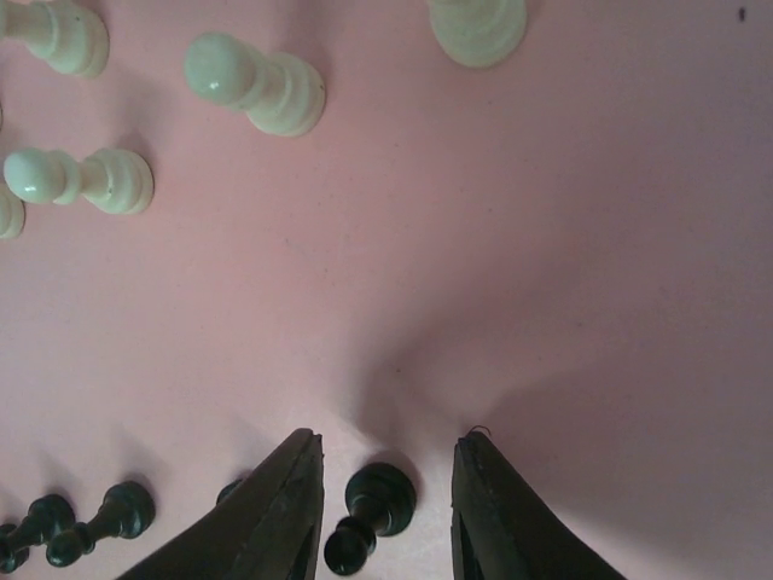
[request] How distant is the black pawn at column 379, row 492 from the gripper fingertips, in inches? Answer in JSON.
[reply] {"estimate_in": 0.4}
